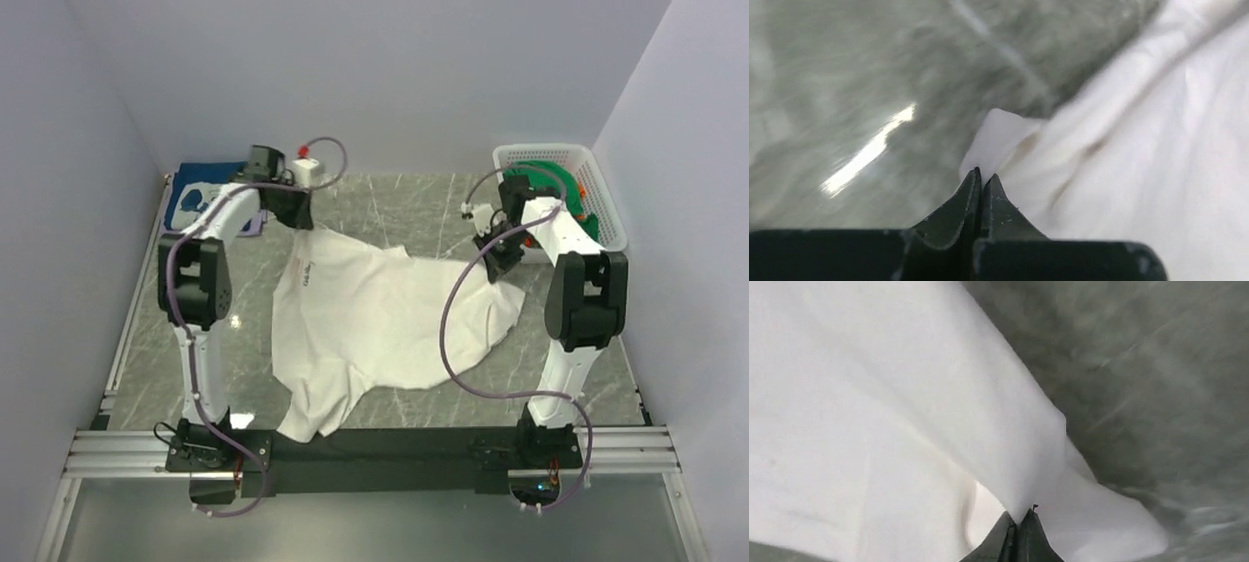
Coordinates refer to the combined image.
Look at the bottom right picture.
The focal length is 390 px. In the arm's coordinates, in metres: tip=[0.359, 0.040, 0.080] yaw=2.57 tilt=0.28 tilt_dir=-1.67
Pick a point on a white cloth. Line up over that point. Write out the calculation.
White cloth: at (857, 414)
Going straight down, the gripper lands at: (1036, 455)
Error right in the picture ≈ -0.102 m
Error up in the picture ≈ 0.003 m
Picture right, in the arm's axes = (cos(yaw), sin(yaw)) = (cos(2.57), sin(2.57)) = (-0.841, 0.541)
Picture up, in the arm's axes = (-sin(yaw), cos(yaw)) = (-0.541, -0.841)
Move = error right × picture right + error up × picture up = -0.102 × (-0.841, 0.541) + 0.003 × (-0.541, -0.841) = (0.084, -0.058) m
Target = tip + move = (0.359, 0.040) + (0.084, -0.058) = (0.443, -0.018) m
Distance to move = √(0.084² + (-0.058)²) = 0.102 m
Lined up before the move (within 0.02 m)? 0.102 ≥ 0.02, so no
